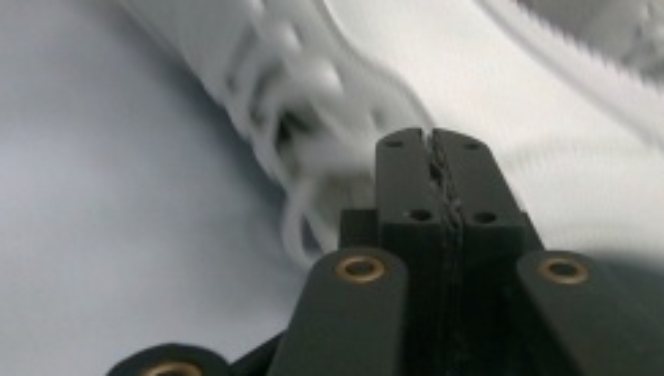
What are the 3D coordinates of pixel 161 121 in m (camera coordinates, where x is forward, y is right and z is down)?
(0.219, -0.060, -0.024)

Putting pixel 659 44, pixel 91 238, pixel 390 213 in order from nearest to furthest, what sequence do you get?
pixel 390 213 < pixel 91 238 < pixel 659 44

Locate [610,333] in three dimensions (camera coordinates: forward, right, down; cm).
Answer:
(6.2, 3.1, 1.6)

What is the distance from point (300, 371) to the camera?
6.0 cm

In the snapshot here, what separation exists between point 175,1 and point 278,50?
0.143 feet

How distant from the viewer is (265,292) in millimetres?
190

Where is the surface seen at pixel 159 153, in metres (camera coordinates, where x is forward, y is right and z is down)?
(0.209, -0.059, -0.012)

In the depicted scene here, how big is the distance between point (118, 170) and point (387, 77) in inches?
3.87

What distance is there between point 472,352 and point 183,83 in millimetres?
180

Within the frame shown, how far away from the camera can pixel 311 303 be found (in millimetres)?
71

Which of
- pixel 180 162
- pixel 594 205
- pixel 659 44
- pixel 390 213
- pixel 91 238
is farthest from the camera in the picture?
pixel 659 44

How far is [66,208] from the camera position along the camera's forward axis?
18.3 centimetres

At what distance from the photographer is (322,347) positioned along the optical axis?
64 millimetres

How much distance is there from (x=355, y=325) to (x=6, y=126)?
16.7cm

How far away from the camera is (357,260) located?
0.080 meters

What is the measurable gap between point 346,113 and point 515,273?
0.287ft

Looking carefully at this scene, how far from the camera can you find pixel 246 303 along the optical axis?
0.608ft

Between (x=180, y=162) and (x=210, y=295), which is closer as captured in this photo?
(x=210, y=295)

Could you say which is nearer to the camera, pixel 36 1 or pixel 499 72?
pixel 499 72

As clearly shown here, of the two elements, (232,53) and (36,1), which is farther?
(36,1)

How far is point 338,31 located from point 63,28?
12.8 cm

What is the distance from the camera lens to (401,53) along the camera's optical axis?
0.155 m

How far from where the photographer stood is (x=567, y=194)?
0.147 m
